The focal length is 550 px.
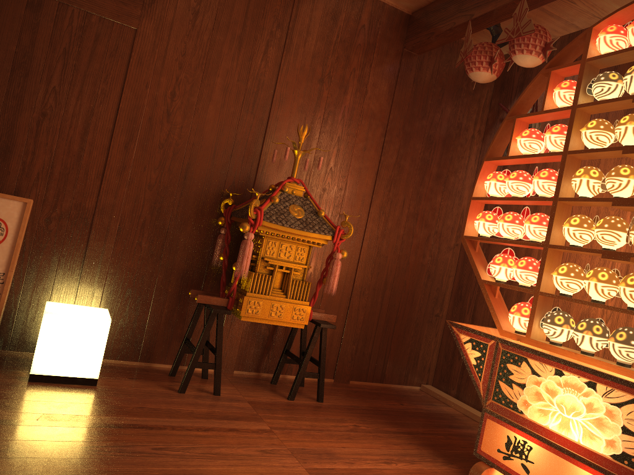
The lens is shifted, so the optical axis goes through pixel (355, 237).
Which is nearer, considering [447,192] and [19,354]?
[19,354]

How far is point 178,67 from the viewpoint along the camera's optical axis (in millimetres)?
3042

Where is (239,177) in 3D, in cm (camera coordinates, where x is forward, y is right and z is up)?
(324, -69, 35)

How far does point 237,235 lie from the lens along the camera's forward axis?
3261 millimetres

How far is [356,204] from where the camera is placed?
3614mm

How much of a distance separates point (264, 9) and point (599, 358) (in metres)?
2.60

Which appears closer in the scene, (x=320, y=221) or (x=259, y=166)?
(x=320, y=221)

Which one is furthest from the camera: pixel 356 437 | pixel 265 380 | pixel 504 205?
pixel 504 205

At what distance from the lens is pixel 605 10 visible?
316 centimetres

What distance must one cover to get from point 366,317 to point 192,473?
196 centimetres

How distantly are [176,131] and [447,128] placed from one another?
1.88 meters

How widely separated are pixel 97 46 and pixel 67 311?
1377 millimetres

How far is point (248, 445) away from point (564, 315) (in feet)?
4.77

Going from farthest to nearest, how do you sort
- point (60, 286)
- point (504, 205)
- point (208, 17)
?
point (504, 205)
point (208, 17)
point (60, 286)

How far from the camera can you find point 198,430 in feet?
7.47

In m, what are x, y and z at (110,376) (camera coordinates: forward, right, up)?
(2.74, -1.22, -0.70)

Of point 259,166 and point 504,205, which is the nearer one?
point 259,166

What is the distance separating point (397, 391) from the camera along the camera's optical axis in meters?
3.74

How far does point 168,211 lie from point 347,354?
1.48 metres

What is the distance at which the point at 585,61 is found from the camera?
2537 millimetres

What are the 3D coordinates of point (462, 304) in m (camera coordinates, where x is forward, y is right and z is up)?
(3.89, 0.76, -0.48)

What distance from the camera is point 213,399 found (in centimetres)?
272

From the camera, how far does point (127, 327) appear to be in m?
3.01
